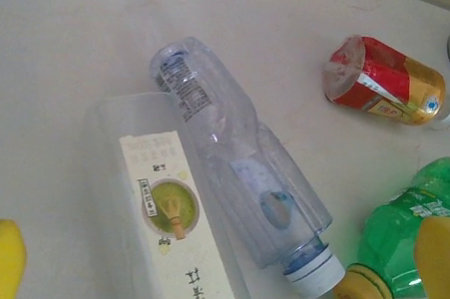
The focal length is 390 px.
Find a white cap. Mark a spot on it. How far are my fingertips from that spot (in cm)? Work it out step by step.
Where the fingertips would meet: pixel (218, 238), depth: about 9.4 cm
White cap: pixel (323, 272), depth: about 22.4 cm
Forward = object depth - fingertip depth = 22.4 - 9.4 = 13.0 cm
Right of the fingertips: about 6.3 cm
Down from the fingertips: about 6.8 cm
Total distance = sqrt(forward^2 + right^2 + down^2) = sqrt(13.0^2 + 6.3^2 + 6.8^2) = 16.0 cm
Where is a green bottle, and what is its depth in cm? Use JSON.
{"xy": [445, 188], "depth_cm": 28.1}
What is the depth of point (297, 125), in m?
0.336
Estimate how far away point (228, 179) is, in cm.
23.9
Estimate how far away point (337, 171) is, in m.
0.323
